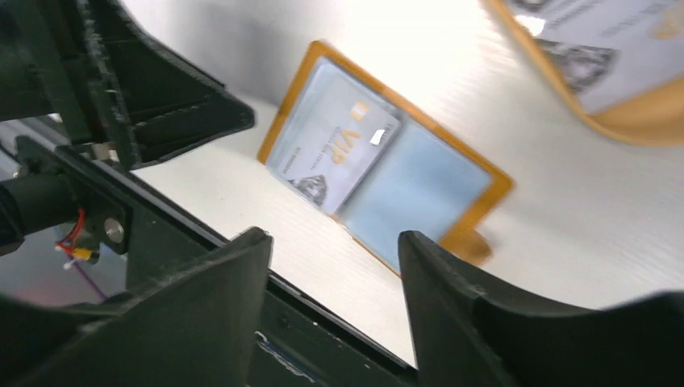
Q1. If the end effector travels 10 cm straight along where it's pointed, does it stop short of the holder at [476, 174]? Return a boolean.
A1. false

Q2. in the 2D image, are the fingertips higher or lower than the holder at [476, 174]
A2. lower

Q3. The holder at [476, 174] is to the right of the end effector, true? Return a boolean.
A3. true

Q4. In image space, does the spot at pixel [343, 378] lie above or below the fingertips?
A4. below

